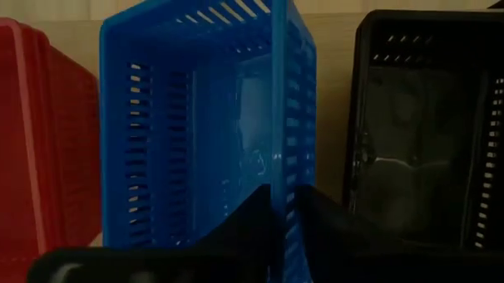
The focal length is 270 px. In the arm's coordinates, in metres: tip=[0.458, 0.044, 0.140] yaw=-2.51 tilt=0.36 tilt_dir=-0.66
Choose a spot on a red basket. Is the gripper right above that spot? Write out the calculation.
Red basket: pixel (48, 128)
Where the gripper would land: (290, 198)
Gap right in the picture: about -0.140 m
Gap up in the picture: about 0.033 m
Picture right, in the arm's axes = (cos(yaw), sin(yaw)) = (cos(-2.51), sin(-2.51)) = (-0.807, -0.590)
Picture up, in the arm's axes = (-sin(yaw), cos(yaw)) = (0.590, -0.807)
Move = gap right * picture right + gap up * picture up = -0.140 * (-0.807, -0.590) + 0.033 * (0.590, -0.807) = (0.132, 0.056) m
Target = tip + move = (0.458, 0.044) + (0.132, 0.056) = (0.590, 0.100) m
Distance to move = sqrt(0.132^2 + 0.056^2) = 0.143 m
Lined up (within 0.02 m)? 0.143 >= 0.02, so no
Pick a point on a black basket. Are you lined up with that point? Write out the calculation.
Black basket: pixel (438, 145)
Where the gripper would land: (290, 198)
Gap right in the picture: about 0.105 m
Gap up in the picture: about 0.023 m
Picture right, in the arm's axes = (cos(yaw), sin(yaw)) = (cos(-2.51), sin(-2.51)) = (-0.807, -0.590)
Picture up, in the arm's axes = (-sin(yaw), cos(yaw)) = (0.590, -0.807)
Move = gap right * picture right + gap up * picture up = 0.105 * (-0.807, -0.590) + 0.023 * (0.590, -0.807) = (-0.071, -0.081) m
Target = tip + move = (0.458, 0.044) + (-0.071, -0.081) = (0.387, -0.037) m
Distance to move = sqrt((-0.071)^2 + (-0.081)^2) = 0.108 m
Lined up (within 0.02 m)? 0.108 >= 0.02, so no
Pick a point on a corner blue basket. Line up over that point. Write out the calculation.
Corner blue basket: pixel (209, 60)
Where the gripper would land: (290, 198)
Gap right in the picture: about -0.056 m
Gap up in the picture: about 0.082 m
Picture right, in the arm's axes = (cos(yaw), sin(yaw)) = (cos(-2.51), sin(-2.51)) = (-0.807, -0.590)
Picture up, in the arm's axes = (-sin(yaw), cos(yaw)) = (0.590, -0.807)
Move = gap right * picture right + gap up * picture up = -0.056 * (-0.807, -0.590) + 0.082 * (0.590, -0.807) = (0.094, -0.033) m
Target = tip + move = (0.458, 0.044) + (0.094, -0.033) = (0.552, 0.011) m
Distance to move = sqrt(0.094^2 + (-0.033)^2) = 0.100 m
Lined up before moving (within 0.02 m)? 0.100 >= 0.02, so no
